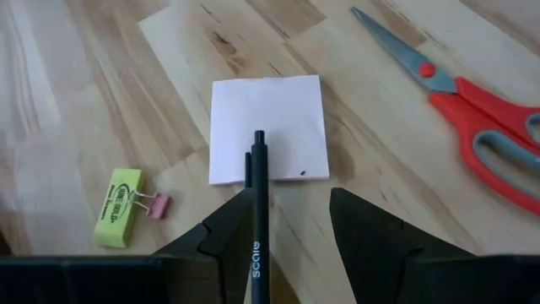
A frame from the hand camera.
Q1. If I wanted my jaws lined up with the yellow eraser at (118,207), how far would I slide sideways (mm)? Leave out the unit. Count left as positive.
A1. 108

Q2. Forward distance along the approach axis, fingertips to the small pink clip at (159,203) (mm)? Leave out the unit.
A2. 56

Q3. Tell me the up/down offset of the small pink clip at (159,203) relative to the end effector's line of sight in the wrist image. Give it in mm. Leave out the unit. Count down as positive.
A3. 34

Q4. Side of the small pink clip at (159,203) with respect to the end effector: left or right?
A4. left

